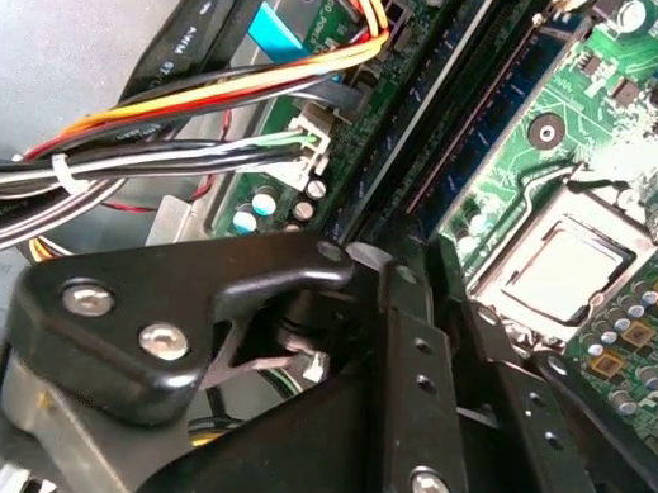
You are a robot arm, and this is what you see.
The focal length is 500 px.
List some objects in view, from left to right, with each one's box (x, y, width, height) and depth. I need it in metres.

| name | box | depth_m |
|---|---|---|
| white cable tie | [51, 153, 39, 42] | 0.109 |
| white cable connector | [264, 103, 69, 88] | 0.142 |

